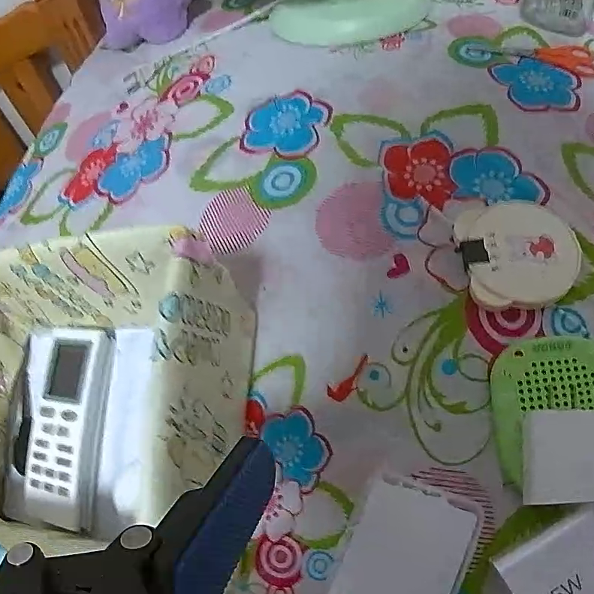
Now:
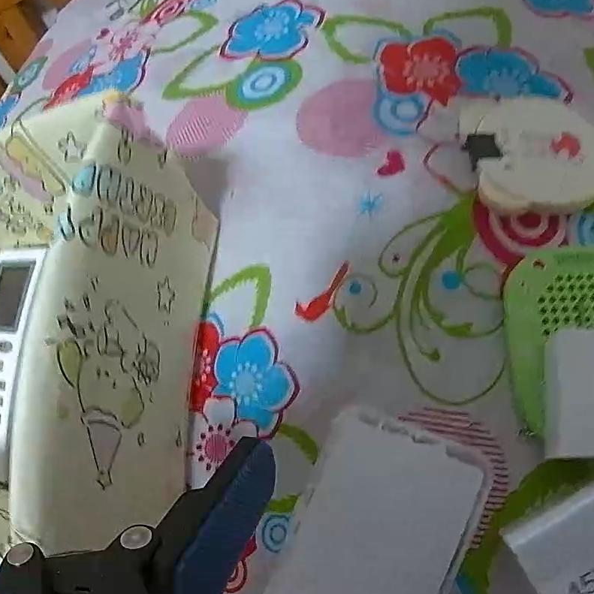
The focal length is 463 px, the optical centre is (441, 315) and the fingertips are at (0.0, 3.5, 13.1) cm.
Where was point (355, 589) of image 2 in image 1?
out of view
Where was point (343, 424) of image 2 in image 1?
[372, 485]
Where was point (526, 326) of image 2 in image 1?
[508, 403]
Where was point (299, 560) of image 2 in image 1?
[341, 586]
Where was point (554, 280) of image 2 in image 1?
[530, 366]
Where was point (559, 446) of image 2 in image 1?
[533, 495]
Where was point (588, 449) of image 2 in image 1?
[555, 498]
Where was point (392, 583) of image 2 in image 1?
out of view
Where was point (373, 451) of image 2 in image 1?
[394, 503]
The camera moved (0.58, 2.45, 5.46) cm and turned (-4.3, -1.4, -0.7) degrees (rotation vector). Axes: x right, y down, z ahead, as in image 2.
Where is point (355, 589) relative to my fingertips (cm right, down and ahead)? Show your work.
Same point in image 1: out of view, so can't triangulate
Estimated depth ≈ 12.6 cm
Right of the camera ≈ -2.7 cm
Down from the camera ≈ 8.6 cm
Offset = (right, down, depth) - fingertips = (-2.7, 8.6, 12.6) - (0.0, 3.5, 13.1) = (-2.7, 5.1, -0.5) cm
Between the fingers? no
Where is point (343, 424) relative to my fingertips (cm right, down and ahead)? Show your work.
Same point in image 1: (372, 485)
Lens distortion: small
Without the rotation = (372, 485) rotated by (4.3, 1.4, 0.7) degrees = (383, 445)
Parallax in x = 383 - 343 = 40 px
Pixels from centre = 383 - 441 = -58 px
Depth = (focal length * move right - pixels from centre * move ahead) / parallax = (463 * 0.58 - (-58) * 5.46) / 40 = (268.54 - (-316.68)) / 40 = 585.22 / 40 = 14.6 cm
Right of the camera ≈ -3.2 cm
Down from the camera ≈ 3.6 cm
Offset = (right, down, depth) - fingertips = (-3.2, 3.6, 14.6) - (0.0, 3.5, 13.1) = (-3.2, 0.1, 1.5) cm
Between the fingers? no
